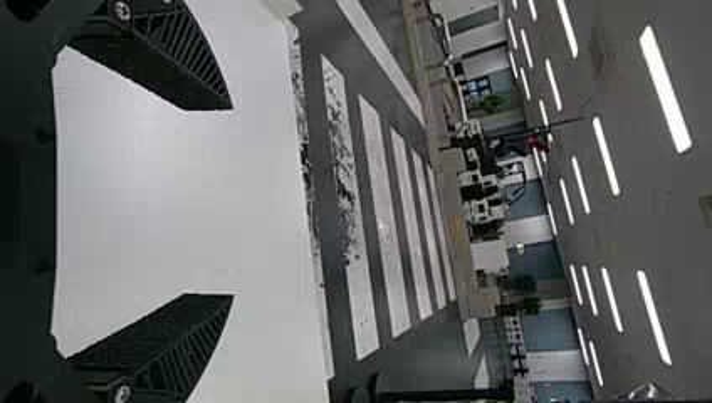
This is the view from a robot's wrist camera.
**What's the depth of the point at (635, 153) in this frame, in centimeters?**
Approximately 452.2 centimeters.

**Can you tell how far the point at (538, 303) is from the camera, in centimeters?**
Approximately 1348.0 centimeters.

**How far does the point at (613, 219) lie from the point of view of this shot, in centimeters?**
Approximately 604.6 centimeters.

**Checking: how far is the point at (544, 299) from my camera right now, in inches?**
Approximately 528.1 inches.

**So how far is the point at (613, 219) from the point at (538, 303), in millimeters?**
Approximately 8552 millimeters.

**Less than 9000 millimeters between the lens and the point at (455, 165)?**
Yes.

